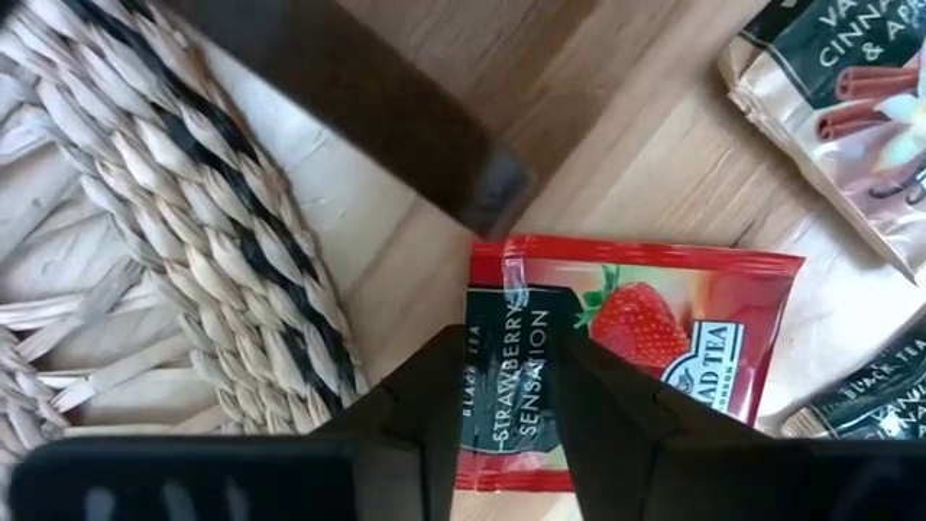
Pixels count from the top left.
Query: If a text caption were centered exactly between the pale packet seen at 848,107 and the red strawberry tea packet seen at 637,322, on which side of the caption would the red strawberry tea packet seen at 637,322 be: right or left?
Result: left
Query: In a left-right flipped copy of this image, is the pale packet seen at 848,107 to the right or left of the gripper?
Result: left
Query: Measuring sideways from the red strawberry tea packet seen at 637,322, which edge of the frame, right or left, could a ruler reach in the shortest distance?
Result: right
